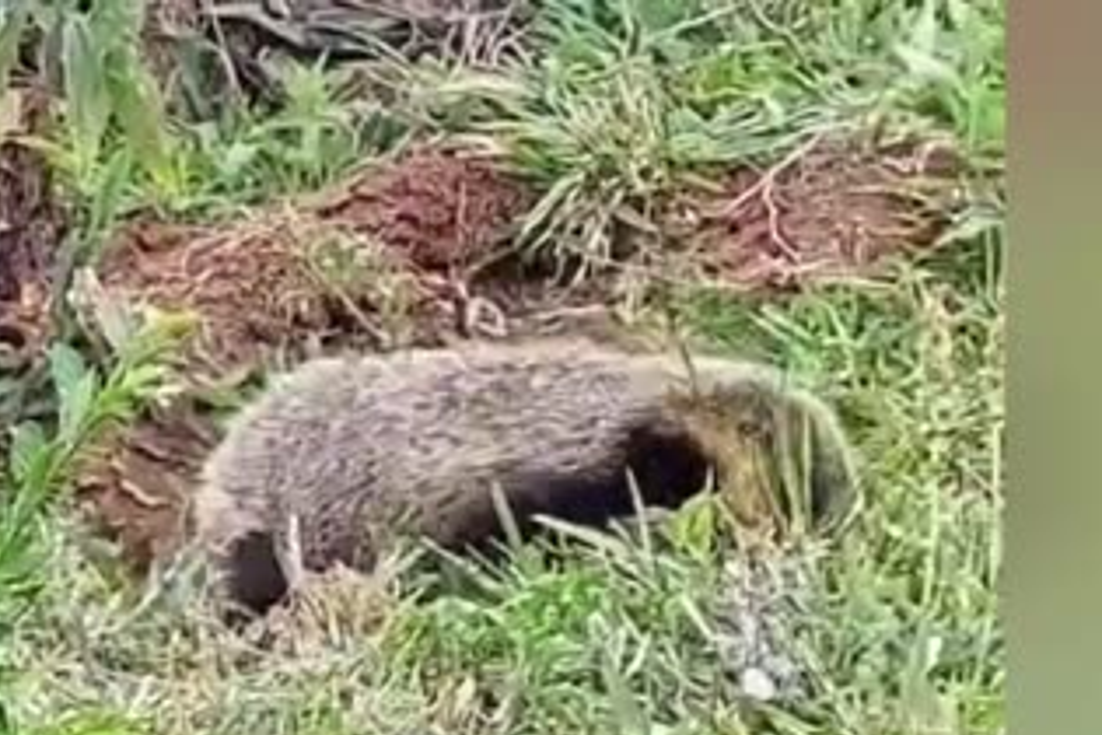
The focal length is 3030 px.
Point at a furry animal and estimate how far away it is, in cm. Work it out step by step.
Pixel: (495, 453)
Edge pixels: (201, 481), (837, 425)
Apparent size = sqrt((837 - 201)**2 + (481 - 425)**2) = 638 px
Physical size ~ 55.0 cm
Depth = focal length * physical size / apparent size = 3030 * 55.0 / 638 = 261.2 cm
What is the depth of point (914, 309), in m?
2.57
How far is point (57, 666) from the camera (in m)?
2.62
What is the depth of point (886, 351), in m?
2.57
